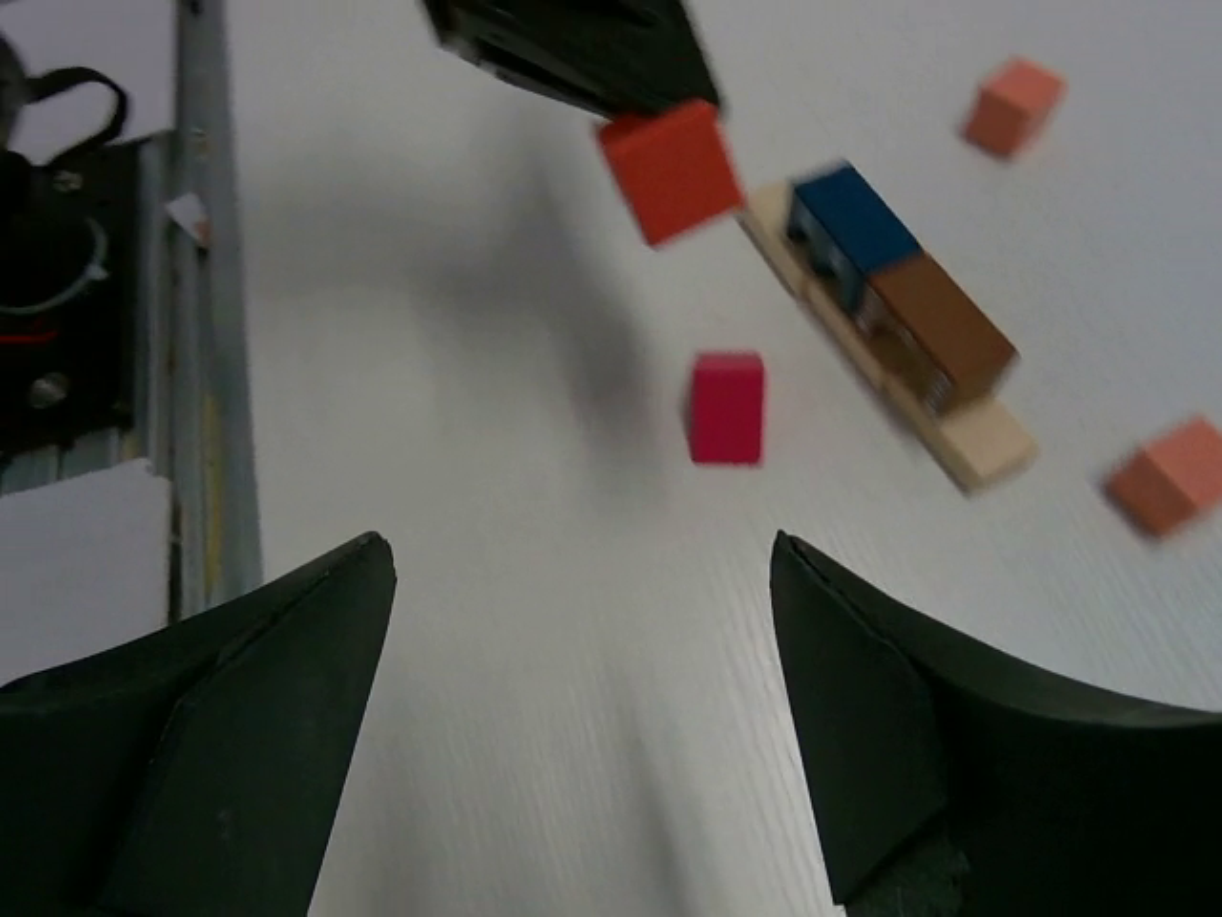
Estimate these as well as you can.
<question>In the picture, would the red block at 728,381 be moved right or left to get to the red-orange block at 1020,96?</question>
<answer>Right.</answer>
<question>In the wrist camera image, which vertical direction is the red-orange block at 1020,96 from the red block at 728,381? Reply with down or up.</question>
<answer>Up.</answer>
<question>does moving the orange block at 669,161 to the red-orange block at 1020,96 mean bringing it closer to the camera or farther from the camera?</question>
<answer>Farther.</answer>
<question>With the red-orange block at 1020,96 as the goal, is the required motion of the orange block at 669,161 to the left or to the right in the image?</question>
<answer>Right.</answer>
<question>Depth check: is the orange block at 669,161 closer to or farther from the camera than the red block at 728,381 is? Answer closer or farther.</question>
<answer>Closer.</answer>
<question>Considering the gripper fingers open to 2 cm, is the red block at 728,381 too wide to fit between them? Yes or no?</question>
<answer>Yes.</answer>
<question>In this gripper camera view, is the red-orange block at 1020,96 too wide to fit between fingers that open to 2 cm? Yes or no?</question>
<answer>Yes.</answer>
